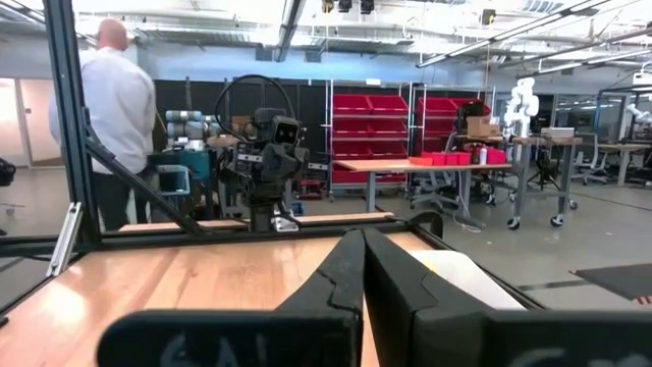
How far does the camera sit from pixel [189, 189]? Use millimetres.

2703 millimetres

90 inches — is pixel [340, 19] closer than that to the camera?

no

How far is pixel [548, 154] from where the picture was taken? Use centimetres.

384.5 centimetres

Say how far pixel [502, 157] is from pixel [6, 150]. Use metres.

6.326 metres

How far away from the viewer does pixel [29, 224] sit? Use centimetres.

331.7 centimetres

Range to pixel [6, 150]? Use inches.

176.4 inches

